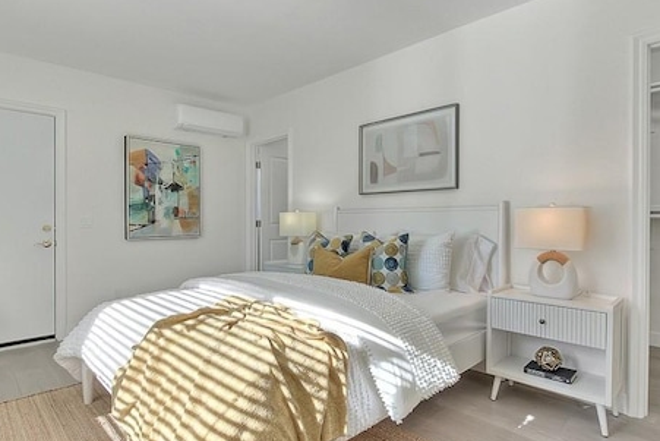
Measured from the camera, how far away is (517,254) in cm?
265

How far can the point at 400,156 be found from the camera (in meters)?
3.26

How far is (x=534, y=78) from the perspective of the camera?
8.44ft

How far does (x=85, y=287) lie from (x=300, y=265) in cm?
203

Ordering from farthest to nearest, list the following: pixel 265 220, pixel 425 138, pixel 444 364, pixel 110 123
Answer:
pixel 265 220 → pixel 110 123 → pixel 425 138 → pixel 444 364

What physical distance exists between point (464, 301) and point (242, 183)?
3153 mm

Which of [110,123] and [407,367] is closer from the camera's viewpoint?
[407,367]

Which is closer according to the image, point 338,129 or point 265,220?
point 338,129

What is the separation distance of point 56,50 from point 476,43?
3291 mm

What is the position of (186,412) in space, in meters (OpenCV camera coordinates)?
(-0.45, 0.60, 1.19)

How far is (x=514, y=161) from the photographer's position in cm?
266

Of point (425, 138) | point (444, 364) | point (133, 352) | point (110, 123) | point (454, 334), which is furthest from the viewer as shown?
point (110, 123)

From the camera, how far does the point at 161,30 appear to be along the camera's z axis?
9.24ft

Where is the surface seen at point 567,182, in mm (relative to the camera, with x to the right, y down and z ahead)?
(1433, -230, 2440)

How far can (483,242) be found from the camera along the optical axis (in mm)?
2697

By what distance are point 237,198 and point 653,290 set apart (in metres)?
4.09

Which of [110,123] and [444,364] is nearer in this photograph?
[444,364]

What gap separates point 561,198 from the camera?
8.08 ft

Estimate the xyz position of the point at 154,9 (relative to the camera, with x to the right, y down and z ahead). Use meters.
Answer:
(-1.16, -1.39, 2.53)

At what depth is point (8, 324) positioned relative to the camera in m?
3.16

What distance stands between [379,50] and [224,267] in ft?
9.53

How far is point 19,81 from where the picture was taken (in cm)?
321

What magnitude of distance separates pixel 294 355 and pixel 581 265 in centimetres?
190
